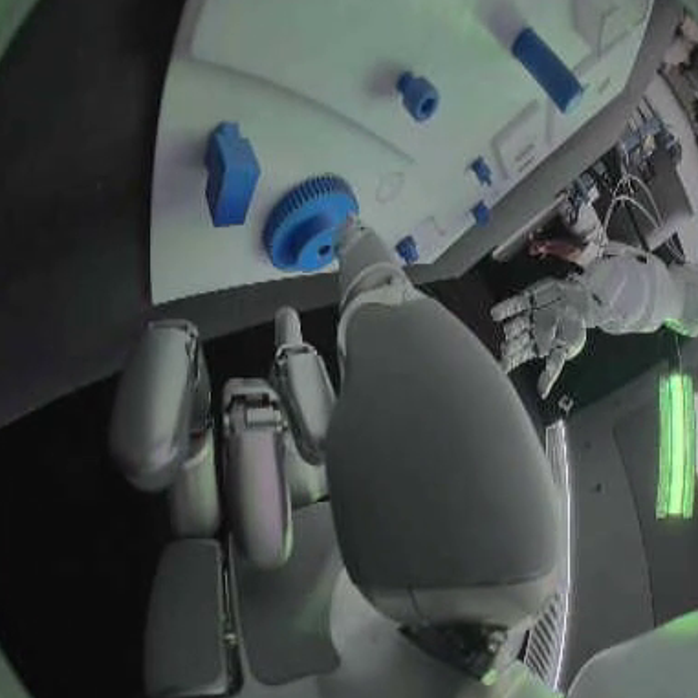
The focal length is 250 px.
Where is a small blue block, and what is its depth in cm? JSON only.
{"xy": [229, 173], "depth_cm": 6.4}
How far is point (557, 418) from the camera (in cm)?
230.9
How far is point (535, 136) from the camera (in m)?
0.169
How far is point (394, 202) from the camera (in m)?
0.181
